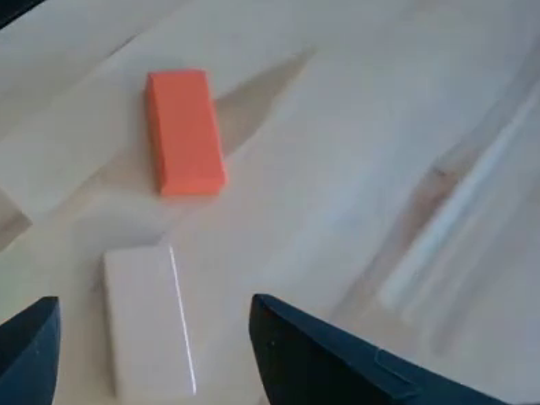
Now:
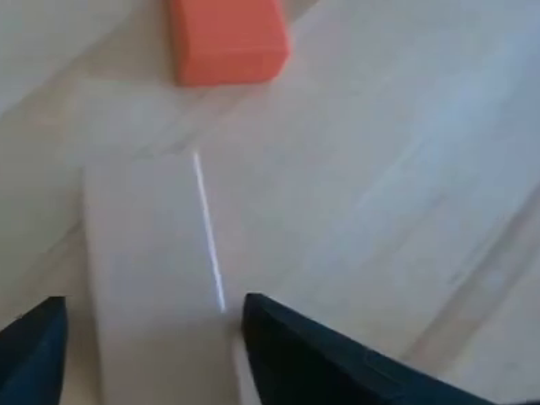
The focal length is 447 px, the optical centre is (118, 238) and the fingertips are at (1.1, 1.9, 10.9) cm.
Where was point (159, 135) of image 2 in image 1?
[148, 228]
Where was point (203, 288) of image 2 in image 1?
[177, 332]
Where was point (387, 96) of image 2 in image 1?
[285, 208]
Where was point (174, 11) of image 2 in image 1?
[156, 149]
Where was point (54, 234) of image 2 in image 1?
[82, 291]
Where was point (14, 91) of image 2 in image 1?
[55, 195]
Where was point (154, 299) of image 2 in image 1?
[148, 338]
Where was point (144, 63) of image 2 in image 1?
[137, 178]
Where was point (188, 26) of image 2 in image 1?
[166, 164]
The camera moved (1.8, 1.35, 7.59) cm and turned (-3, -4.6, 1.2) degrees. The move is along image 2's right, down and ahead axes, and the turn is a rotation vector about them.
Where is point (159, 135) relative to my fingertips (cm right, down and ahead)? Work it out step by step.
Same point in image 1: (148, 228)
Lens distortion: small
Without the rotation = (148, 228) rotated by (3, 4.6, -1.2) degrees = (184, 203)
Shift in y = 203 - 135 = 68 px
Pixels from centre = 203 - 238 = -35 px
Depth = (focal length * move down - pixels from centre * move ahead) / shift = (447 * 1.35 - (-35) * 7.59) / 68 = (603.45 - (-265.65)) / 68 = 869.1 / 68 = 12.8 cm
Right of the camera = (x - centre x) * depth / focal length = (159 - 118) * 12.8 / 447 = 1.2 cm
Down from the camera = (y - centre y) * depth / focal length = (135 - 238) * 12.8 / 447 = -2.9 cm
From the fingertips = (right, down, depth) - fingertips = (1.2, -2.9, 12.8) - (1.1, 1.9, 10.9) = (0.1, -4.8, 1.9) cm
Between the fingers? no
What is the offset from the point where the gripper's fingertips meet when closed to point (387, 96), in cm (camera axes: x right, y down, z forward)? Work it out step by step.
Same point in image 1: (285, 208)
Lens distortion: small
Without the rotation = (285, 208) rotated by (3, 4.6, -1.2) degrees = (327, 179)
Shift in y = 179 - 96 = 83 px
Pixels from centre = 179 - 238 = -59 px
Depth = (focal length * move down - pixels from centre * move ahead) / shift = (447 * 1.35 - (-59) * 7.59) / 83 = (603.45 - (-447.81)) / 83 = 1051.26 / 83 = 12.7 cm
Right of the camera = (x - centre x) * depth / focal length = (387 - 118) * 12.7 / 447 = 7.6 cm
Down from the camera = (y - centre y) * depth / focal length = (96 - 238) * 12.7 / 447 = -4.0 cm
From the fingertips = (right, down, depth) - fingertips = (7.6, -4.0, 12.7) - (1.1, 1.9, 10.9) = (6.5, -5.9, 1.8) cm
Between the fingers? no
